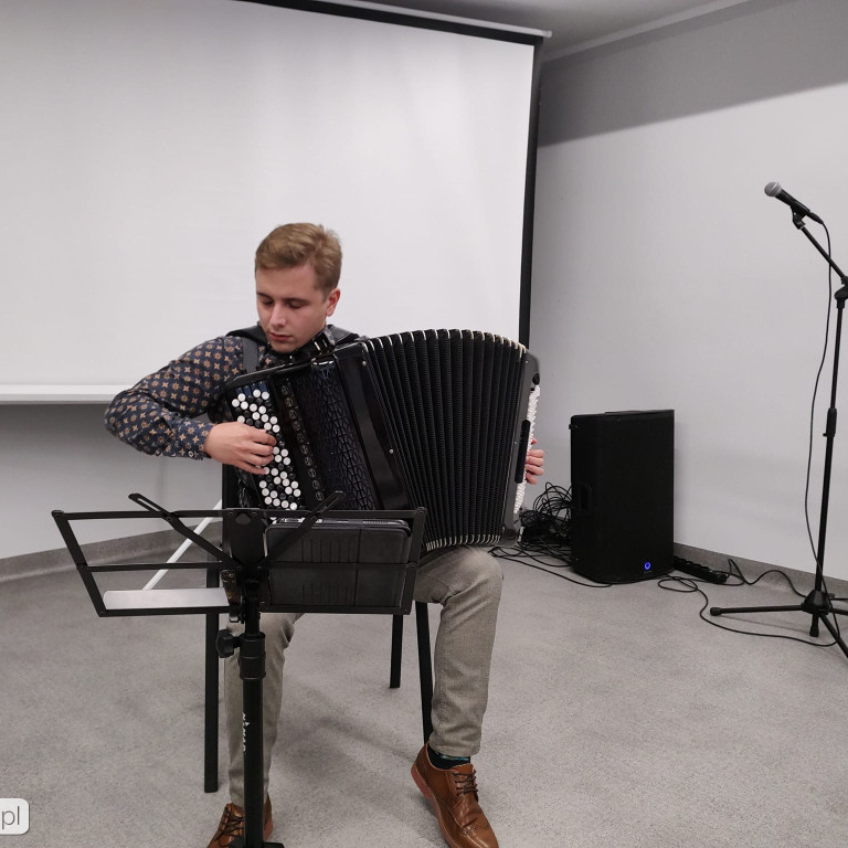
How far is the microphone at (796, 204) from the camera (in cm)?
231.4
